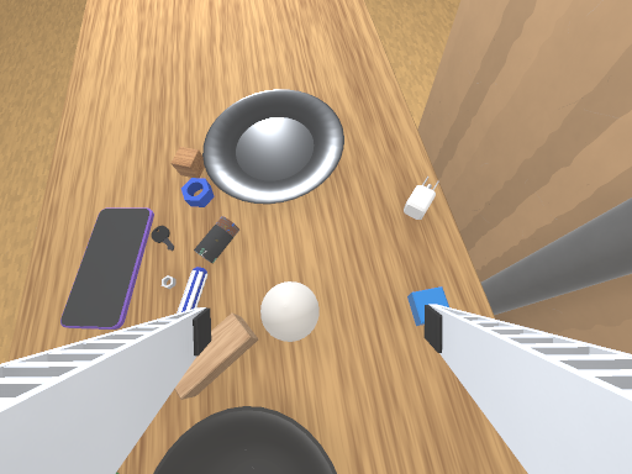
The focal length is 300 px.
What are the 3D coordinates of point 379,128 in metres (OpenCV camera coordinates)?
(0.087, -0.147, 0.404)

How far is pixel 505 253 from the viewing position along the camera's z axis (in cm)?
76.2

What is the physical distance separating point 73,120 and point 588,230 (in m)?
0.793

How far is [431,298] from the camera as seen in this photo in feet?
0.945

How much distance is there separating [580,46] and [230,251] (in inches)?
24.57

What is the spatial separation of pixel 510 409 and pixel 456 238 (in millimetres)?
282

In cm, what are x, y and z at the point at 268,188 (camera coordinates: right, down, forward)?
(-5.9, -6.0, 36.7)

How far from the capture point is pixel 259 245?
1.147 ft

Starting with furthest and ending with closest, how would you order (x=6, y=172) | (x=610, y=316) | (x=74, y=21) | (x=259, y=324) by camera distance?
(x=74, y=21)
(x=6, y=172)
(x=610, y=316)
(x=259, y=324)

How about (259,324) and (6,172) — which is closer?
(259,324)

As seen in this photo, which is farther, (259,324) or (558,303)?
(558,303)

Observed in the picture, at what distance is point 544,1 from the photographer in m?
0.517

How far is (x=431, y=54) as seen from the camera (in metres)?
1.482

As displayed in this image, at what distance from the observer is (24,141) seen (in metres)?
1.457

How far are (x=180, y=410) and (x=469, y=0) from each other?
98.5cm

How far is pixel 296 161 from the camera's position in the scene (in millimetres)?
388

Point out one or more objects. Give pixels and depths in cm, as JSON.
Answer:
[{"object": "block", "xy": [426, 298], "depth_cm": 28.8}, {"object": "plug", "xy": [420, 200], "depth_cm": 32.7}, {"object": "key", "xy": [162, 236], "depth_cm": 36.0}, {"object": "battery", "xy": [217, 240], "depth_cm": 33.0}, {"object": "screwdriver", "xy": [193, 289], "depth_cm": 31.7}, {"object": "ball", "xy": [289, 311], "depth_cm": 26.1}]

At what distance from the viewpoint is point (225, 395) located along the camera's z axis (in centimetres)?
29.0
